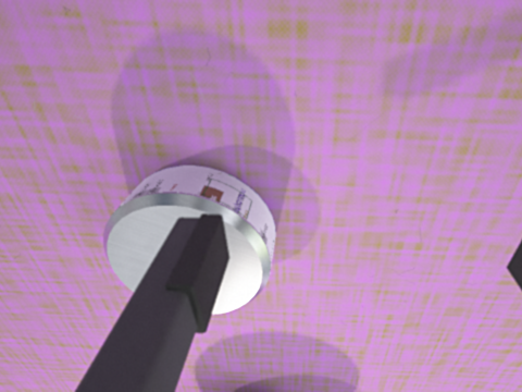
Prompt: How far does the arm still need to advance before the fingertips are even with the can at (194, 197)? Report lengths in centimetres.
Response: 4.6 centimetres

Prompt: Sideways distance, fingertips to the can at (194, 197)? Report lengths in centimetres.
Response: left 6.9 centimetres

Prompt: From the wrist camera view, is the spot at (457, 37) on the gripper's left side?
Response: no

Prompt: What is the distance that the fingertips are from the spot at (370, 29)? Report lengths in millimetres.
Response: 92 millimetres

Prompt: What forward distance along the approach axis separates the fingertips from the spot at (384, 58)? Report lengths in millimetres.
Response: 80 millimetres

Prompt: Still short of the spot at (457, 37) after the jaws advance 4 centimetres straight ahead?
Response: yes

